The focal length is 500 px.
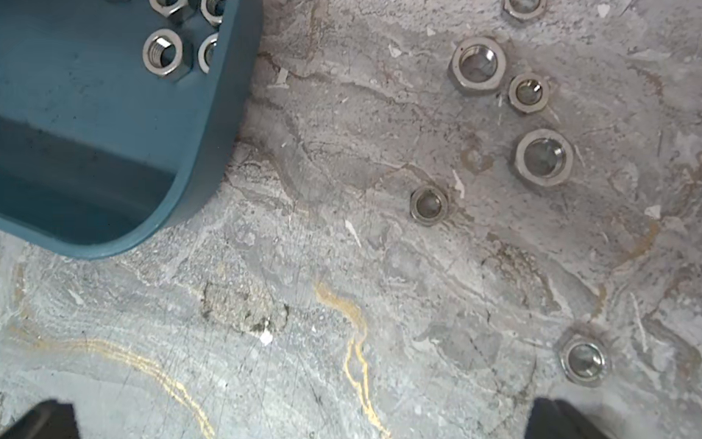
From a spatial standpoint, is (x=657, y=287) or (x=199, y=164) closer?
(x=199, y=164)

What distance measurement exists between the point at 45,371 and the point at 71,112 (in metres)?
0.137

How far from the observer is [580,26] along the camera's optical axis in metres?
0.231

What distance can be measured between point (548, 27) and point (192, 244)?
0.672 ft

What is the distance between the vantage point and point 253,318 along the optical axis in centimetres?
25.7

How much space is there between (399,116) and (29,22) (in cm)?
23.4

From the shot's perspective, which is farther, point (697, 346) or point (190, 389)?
point (190, 389)

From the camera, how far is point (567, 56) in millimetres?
232

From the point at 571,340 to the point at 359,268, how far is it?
9.5 centimetres

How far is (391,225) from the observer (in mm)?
246

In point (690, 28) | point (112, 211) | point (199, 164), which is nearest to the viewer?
point (199, 164)

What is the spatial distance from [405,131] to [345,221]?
5.1 centimetres

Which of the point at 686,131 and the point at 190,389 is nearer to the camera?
the point at 686,131

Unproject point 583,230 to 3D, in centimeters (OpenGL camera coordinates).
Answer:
(10.2, -0.3, -23.3)

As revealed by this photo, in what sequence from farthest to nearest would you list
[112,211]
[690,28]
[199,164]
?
1. [112,211]
2. [690,28]
3. [199,164]

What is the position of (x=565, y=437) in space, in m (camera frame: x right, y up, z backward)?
(0.035, -0.033, -0.092)

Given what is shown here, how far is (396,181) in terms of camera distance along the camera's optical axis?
0.804 ft

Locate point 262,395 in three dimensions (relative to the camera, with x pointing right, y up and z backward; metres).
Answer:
(-0.046, -0.080, -0.257)

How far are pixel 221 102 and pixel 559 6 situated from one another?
0.163 meters

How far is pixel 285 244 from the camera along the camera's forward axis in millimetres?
254

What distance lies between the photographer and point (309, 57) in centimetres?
25.1

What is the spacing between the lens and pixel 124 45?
0.266 meters

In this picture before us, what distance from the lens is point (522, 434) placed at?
240 mm
